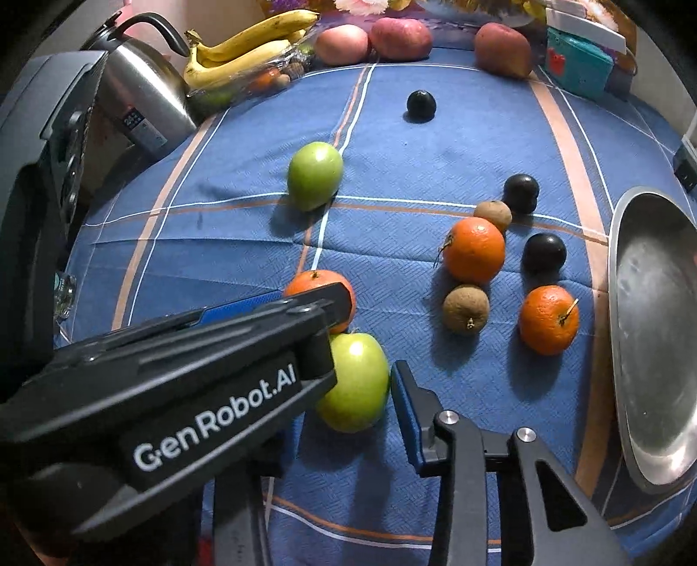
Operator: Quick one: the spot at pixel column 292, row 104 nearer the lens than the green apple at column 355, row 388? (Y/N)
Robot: N
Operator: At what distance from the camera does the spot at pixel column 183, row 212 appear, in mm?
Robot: 229 mm
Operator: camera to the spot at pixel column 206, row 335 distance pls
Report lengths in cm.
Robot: 5.7 cm
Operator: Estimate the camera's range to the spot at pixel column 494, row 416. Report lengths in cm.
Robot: 11.7 cm
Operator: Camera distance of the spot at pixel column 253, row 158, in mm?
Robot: 222 mm
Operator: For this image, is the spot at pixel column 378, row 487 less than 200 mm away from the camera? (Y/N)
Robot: Y
